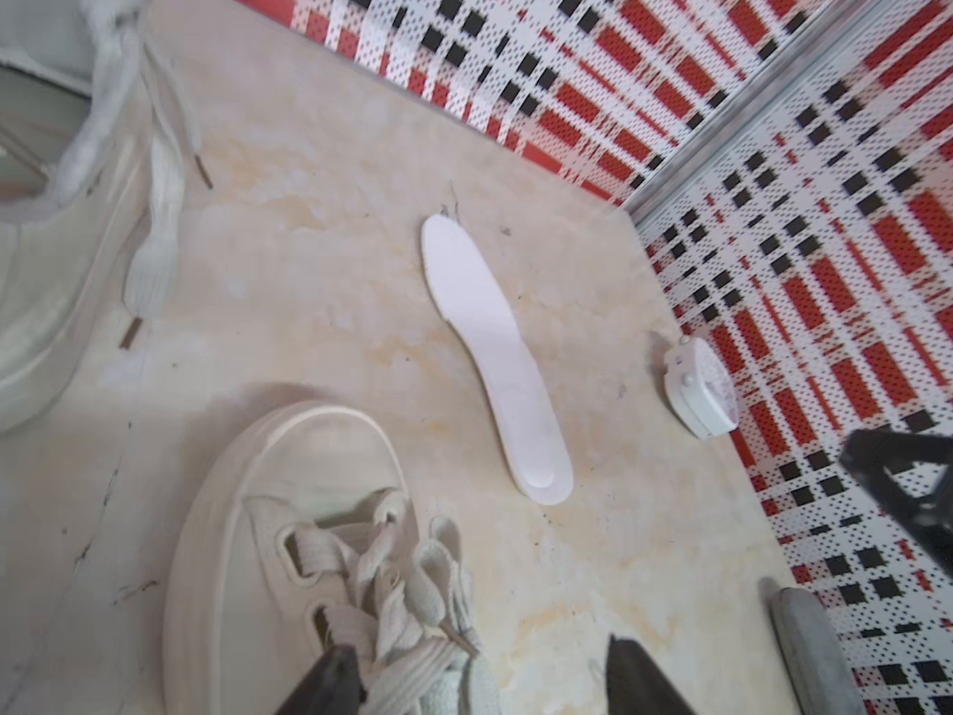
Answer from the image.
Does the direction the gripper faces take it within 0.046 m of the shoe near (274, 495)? no
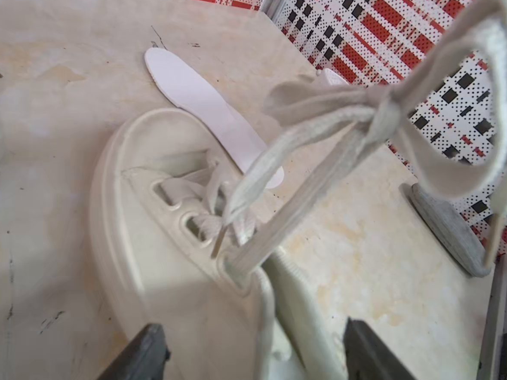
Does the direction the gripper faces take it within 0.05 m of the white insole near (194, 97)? no
